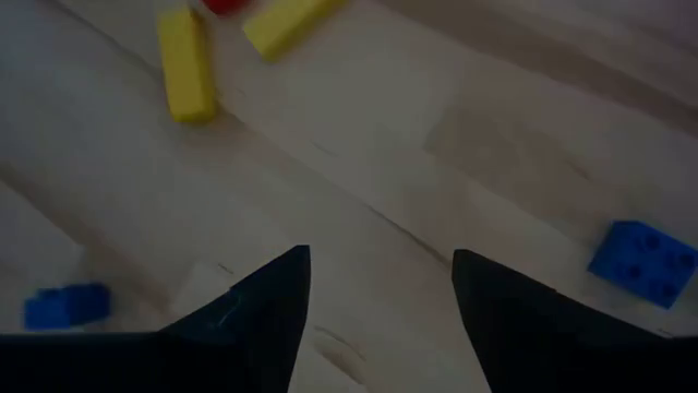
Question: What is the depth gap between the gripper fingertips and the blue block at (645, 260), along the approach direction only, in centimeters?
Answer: roughly 5.3 centimeters

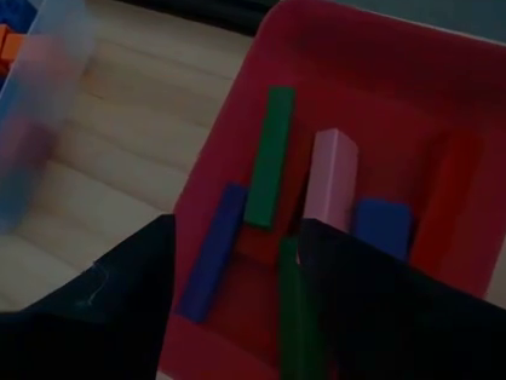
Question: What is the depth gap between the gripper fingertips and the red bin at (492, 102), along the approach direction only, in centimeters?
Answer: roughly 9.1 centimeters

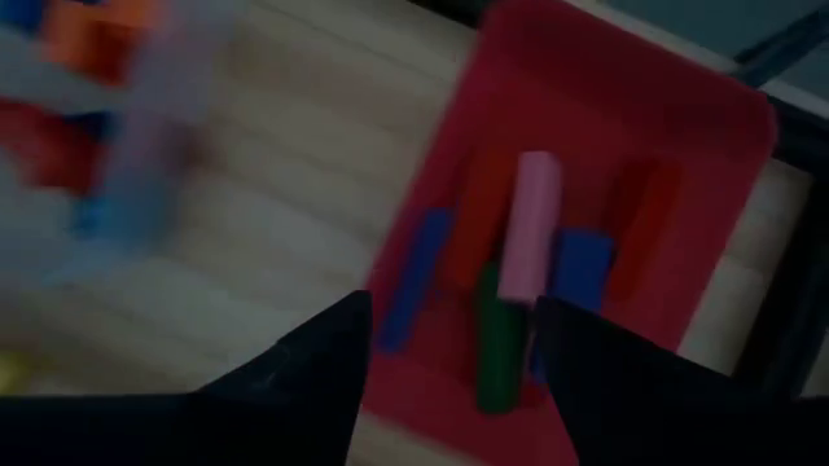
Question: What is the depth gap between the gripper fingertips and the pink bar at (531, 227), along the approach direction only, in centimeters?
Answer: roughly 9.1 centimeters

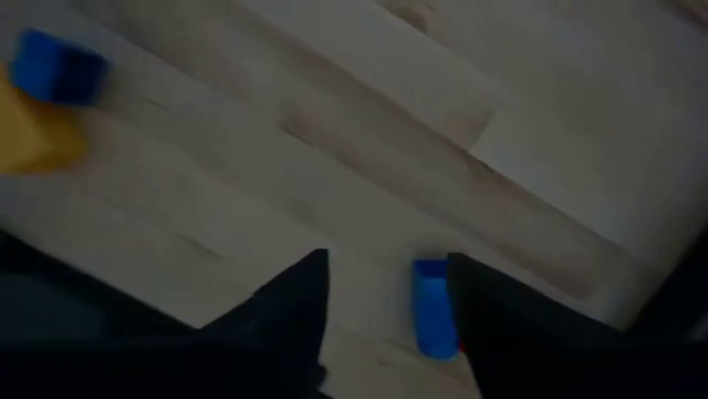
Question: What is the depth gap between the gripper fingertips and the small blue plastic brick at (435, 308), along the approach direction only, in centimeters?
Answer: roughly 7.9 centimeters

